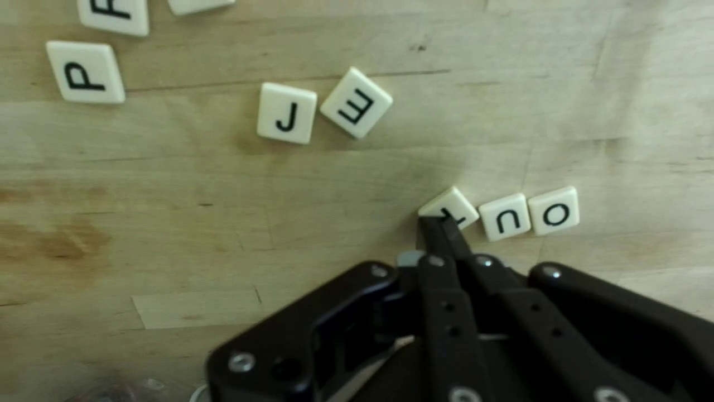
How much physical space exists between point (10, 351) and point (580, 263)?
0.939 feet

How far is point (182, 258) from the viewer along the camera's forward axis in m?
0.180

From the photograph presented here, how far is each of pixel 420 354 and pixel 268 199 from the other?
99 mm

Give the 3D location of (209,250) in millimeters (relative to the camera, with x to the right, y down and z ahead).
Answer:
(-66, 21, 178)

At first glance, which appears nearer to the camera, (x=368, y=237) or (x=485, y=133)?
(x=485, y=133)

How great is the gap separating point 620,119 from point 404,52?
85 mm

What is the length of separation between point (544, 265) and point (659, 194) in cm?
8.7

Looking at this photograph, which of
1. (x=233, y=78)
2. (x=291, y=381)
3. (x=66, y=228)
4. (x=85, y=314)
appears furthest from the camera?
(x=85, y=314)

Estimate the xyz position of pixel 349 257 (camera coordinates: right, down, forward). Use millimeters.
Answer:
(-5, 25, 184)

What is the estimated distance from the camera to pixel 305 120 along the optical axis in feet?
0.465

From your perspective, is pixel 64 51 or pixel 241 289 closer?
pixel 64 51

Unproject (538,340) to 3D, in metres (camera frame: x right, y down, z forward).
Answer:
(0.037, 0.029, 0.086)

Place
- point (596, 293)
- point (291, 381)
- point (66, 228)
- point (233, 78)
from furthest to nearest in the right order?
point (66, 228)
point (233, 78)
point (596, 293)
point (291, 381)

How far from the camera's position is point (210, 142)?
150mm

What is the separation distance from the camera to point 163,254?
0.586ft

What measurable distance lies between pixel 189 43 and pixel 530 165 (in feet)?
0.428

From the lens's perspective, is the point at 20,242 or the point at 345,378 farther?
the point at 20,242

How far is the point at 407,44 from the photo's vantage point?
0.439 feet

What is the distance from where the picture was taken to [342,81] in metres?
0.136

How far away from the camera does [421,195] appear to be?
16.7 centimetres

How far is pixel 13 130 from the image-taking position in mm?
145

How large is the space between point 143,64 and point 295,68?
4.9 centimetres

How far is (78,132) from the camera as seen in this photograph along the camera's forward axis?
0.146 m
